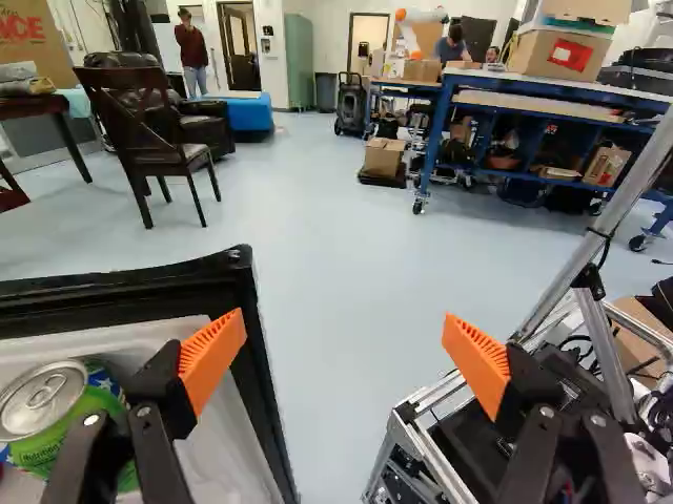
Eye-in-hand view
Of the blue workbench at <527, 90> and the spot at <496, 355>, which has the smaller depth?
the spot at <496, 355>
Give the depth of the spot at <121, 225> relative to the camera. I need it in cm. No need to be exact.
170 cm
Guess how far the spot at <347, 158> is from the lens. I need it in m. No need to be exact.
3.38 m
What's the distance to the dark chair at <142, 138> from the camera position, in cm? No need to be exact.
147 cm
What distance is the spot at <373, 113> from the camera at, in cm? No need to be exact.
417 cm
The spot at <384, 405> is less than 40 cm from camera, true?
no
